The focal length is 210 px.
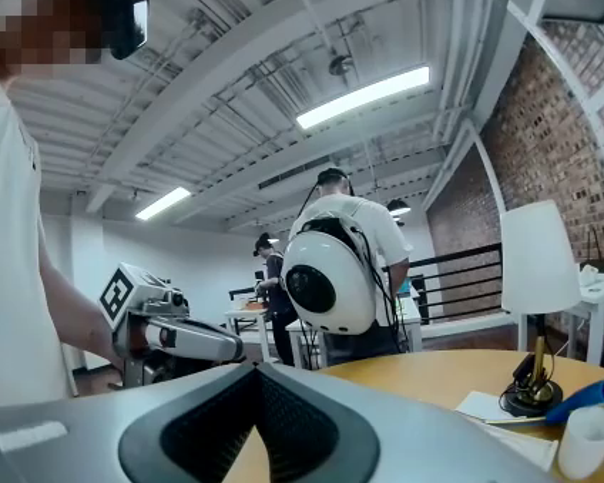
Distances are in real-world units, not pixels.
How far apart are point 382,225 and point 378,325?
450 millimetres

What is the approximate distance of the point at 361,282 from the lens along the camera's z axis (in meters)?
0.696

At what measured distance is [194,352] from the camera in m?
0.188

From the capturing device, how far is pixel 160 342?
189mm

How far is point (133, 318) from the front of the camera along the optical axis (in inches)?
7.61

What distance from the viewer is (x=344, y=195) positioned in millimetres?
1111

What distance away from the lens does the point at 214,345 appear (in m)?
0.191

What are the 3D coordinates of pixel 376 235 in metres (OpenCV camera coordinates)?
(0.341, -0.028, 0.982)

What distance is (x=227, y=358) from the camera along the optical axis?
193 millimetres

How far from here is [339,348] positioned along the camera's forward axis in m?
0.975

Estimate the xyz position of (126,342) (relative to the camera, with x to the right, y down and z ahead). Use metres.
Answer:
(-0.202, 0.117, 0.182)

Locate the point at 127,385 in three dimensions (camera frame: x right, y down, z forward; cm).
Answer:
(-21.8, 18.4, 18.2)

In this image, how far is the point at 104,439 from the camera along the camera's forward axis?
2.8cm
